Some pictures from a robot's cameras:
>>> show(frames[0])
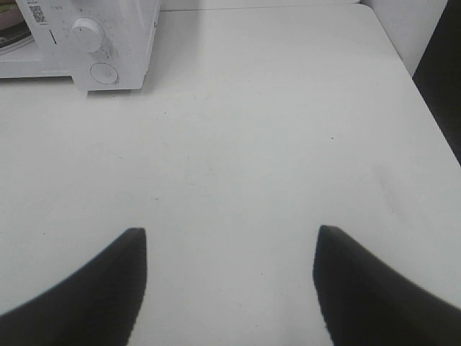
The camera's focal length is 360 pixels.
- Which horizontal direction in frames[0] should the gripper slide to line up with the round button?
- left
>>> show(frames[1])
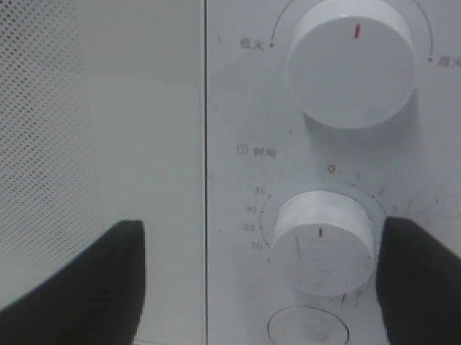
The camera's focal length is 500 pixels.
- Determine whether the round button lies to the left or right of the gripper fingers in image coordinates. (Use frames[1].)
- right
